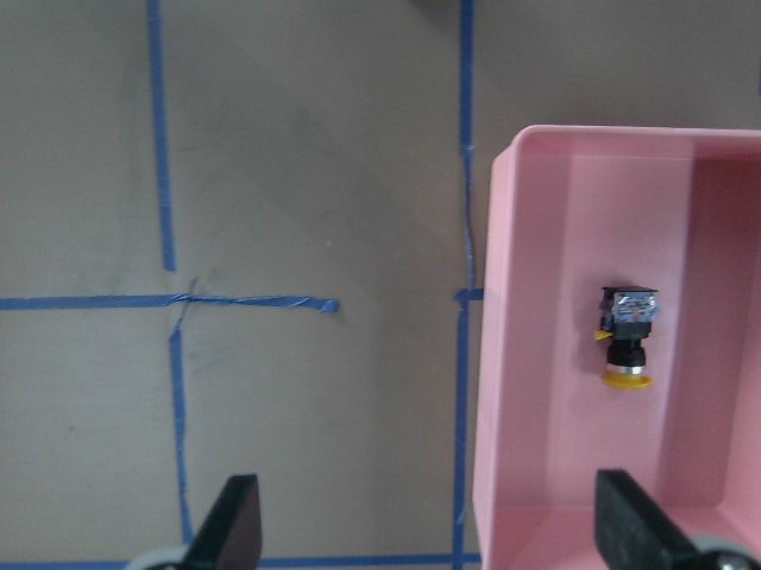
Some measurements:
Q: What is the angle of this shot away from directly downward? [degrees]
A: approximately 9°
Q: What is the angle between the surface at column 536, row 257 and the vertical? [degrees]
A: approximately 89°
